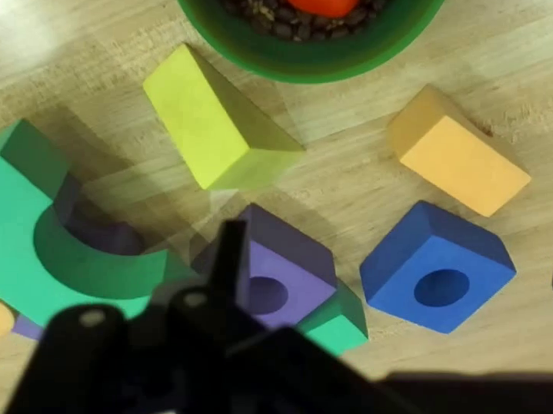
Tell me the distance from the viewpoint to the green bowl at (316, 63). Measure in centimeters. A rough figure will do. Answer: approx. 26 cm
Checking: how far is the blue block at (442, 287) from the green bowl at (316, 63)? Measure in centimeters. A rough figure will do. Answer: approx. 20 cm
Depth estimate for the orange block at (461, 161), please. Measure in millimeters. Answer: approx. 314 mm
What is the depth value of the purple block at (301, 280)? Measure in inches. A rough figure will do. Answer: approx. 15 in
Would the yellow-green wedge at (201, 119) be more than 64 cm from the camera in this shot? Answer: no
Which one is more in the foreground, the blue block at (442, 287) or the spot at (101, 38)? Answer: the spot at (101, 38)
